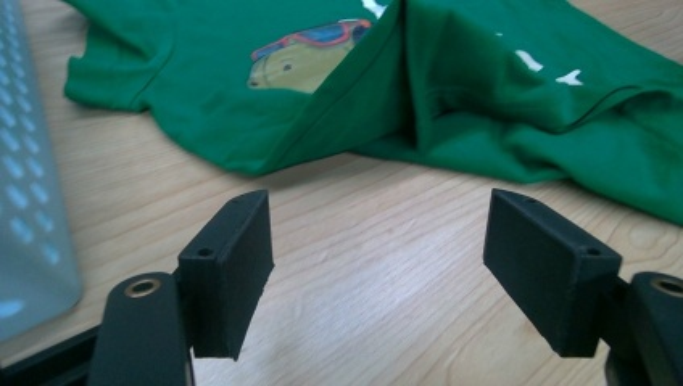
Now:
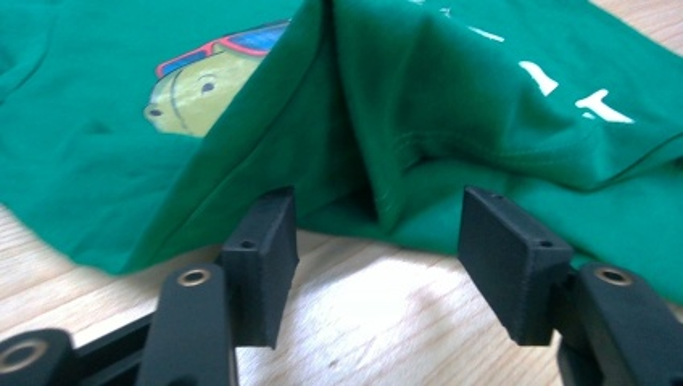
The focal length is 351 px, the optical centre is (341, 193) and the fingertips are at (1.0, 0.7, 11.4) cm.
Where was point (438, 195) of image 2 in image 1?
[454, 133]
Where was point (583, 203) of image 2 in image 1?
[555, 140]
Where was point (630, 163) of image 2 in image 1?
[586, 111]
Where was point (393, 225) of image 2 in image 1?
[426, 151]
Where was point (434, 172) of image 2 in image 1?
[451, 119]
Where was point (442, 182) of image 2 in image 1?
[456, 125]
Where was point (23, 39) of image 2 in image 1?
[158, 35]
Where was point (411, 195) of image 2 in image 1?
[437, 132]
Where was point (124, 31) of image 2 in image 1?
[222, 29]
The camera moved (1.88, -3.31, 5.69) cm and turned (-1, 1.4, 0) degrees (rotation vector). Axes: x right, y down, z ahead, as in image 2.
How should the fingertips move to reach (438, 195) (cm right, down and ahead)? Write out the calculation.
Match in image 1: (454, 133)
Lens distortion: small
Without the rotation = (454, 133) rotated by (1, -1.4, 0) degrees = (445, 127)
Parallax in y = 127 - 195 = -68 px
Pixels from centre = 127 - 193 = -66 px
Depth = (focal length × move down - pixels from centre × move ahead) / parallax = (351 × (-3.31) - (-66) × 5.69) / (-68) = (-1161.81 - (-375.54)) / (-68) = -786.27 / (-68) = 11.6 cm
Right of the camera = (x - centre x) × depth / focal length = (438 - 341) × 11.6 / 351 = 3.2 cm
Down from the camera = (y - centre y) × depth / focal length = (195 - 193) × 11.6 / 351 = 0.1 cm
Offset = (right, down, depth) - fingertips = (3.2, 0.1, 11.6) - (1.0, 0.7, 11.4) = (2.2, -0.6, 0.2) cm
Between the fingers? maybe
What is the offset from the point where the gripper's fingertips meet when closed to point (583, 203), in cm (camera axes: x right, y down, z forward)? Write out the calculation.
Match in image 1: (555, 140)
Lens distortion: small
Without the rotation = (555, 140) rotated by (1, -1.4, 0) degrees = (544, 135)
Parallax in y = 135 - 203 = -68 px
Pixels from centre = 135 - 193 = -58 px
Depth = (focal length × move down - pixels from centre × move ahead) / parallax = (351 × (-3.31) - (-58) × 5.69) / (-68) = (-1161.81 - (-330.02)) / (-68) = -831.79 / (-68) = 12.2 cm
Right of the camera = (x - centre x) × depth / focal length = (583 - 341) × 12.2 / 351 = 8.4 cm
Down from the camera = (y - centre y) × depth / focal length = (203 - 193) × 12.2 / 351 = 0.3 cm
Offset = (right, down, depth) - fingertips = (8.4, 0.3, 12.2) - (1.0, 0.7, 11.4) = (7.4, -0.4, 0.8) cm
Between the fingers? no
